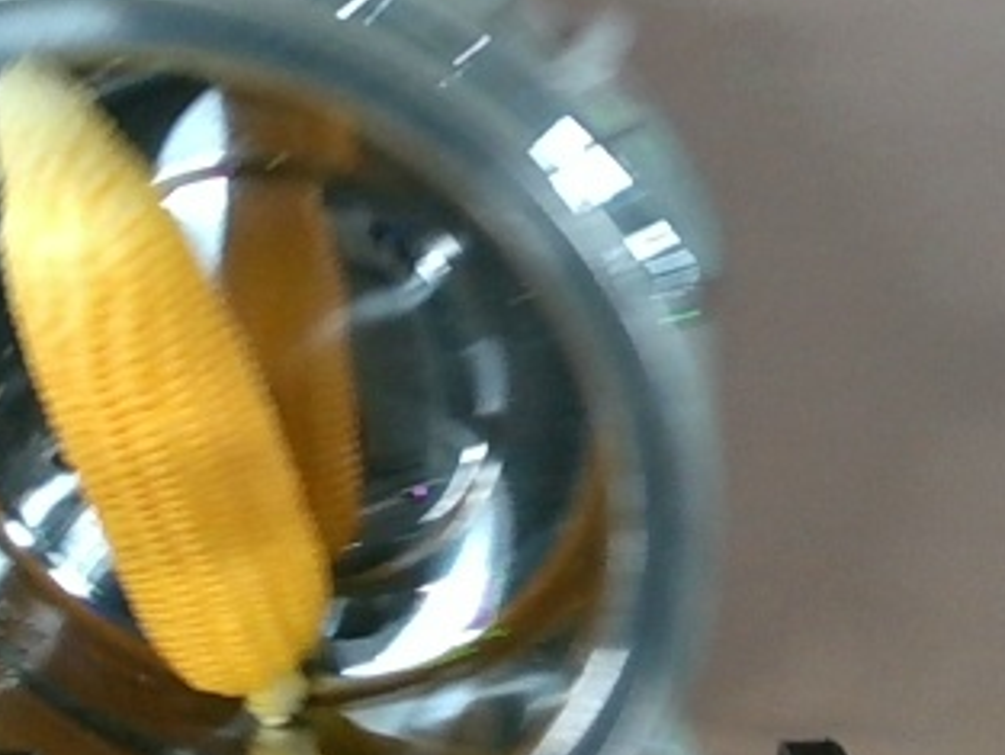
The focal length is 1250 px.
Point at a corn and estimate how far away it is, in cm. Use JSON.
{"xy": [155, 393], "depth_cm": 23.6}
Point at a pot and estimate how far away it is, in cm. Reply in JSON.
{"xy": [659, 451], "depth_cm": 24.0}
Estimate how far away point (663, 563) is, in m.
0.248
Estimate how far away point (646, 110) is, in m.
0.348
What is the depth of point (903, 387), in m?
0.360
